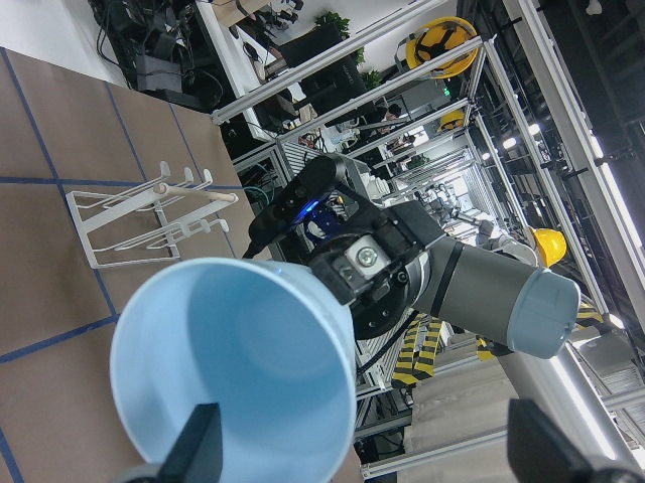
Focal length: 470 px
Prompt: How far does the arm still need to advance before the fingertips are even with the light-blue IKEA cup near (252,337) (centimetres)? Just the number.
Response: 5.9

